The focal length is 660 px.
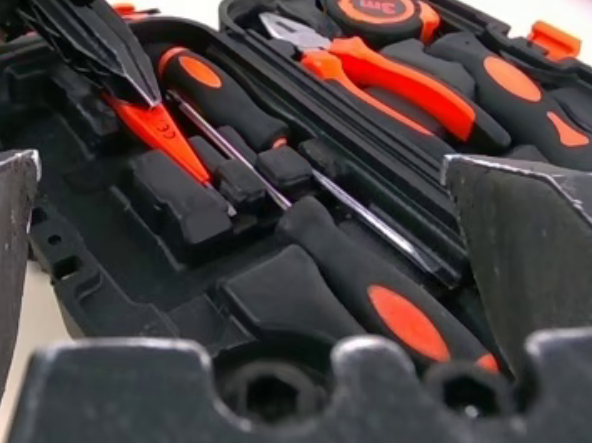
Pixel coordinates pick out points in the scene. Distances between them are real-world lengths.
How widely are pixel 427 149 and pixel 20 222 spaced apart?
8.61 inches

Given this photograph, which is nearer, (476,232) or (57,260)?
(476,232)

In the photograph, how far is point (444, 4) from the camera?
0.39 metres

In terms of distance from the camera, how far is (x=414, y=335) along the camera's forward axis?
21.7cm

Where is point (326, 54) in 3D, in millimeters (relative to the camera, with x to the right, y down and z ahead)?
(15, -85, 331)

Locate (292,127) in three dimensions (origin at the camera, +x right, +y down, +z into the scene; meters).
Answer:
(-0.001, -0.043, 0.295)

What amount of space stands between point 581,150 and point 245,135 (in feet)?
0.48

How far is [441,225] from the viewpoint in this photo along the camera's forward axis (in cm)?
26.1

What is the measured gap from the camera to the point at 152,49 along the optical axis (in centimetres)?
33.2

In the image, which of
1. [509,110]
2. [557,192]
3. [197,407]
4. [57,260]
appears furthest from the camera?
[509,110]

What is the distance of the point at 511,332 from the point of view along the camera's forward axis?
0.299ft

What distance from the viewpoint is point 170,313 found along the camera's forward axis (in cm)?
21.7

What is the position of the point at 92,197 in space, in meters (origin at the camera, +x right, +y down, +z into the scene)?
(-0.081, -0.010, 0.257)

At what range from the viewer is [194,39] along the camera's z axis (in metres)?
0.34

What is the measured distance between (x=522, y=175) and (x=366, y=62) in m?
0.26

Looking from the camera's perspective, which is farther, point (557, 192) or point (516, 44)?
point (516, 44)

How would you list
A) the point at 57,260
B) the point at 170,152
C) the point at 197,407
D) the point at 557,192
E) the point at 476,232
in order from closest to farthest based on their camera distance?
1. the point at 197,407
2. the point at 557,192
3. the point at 476,232
4. the point at 57,260
5. the point at 170,152

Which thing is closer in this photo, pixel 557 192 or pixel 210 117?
pixel 557 192

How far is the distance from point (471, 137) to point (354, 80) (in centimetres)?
6.5

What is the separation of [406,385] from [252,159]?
0.757 feet

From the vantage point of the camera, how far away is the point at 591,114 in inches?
13.07

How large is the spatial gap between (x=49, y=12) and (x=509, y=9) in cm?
34.1

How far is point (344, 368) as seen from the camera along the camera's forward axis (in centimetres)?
5.0
